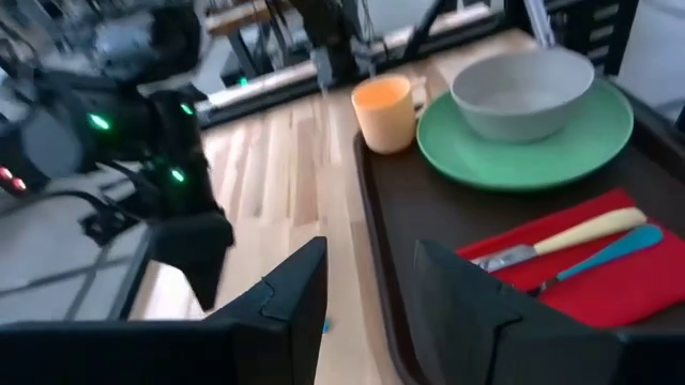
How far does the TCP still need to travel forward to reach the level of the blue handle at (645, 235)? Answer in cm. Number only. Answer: 19.9
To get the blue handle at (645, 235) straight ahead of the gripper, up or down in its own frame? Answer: down
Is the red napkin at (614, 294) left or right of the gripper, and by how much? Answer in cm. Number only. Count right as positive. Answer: 22.5
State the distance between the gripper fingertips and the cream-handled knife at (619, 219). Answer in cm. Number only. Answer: 34.8
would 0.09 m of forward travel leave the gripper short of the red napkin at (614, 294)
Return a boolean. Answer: true
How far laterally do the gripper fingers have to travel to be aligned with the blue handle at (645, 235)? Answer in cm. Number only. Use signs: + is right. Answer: 27.6
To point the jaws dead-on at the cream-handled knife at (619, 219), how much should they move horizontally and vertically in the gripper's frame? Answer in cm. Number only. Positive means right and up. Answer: 26.0, -8.3
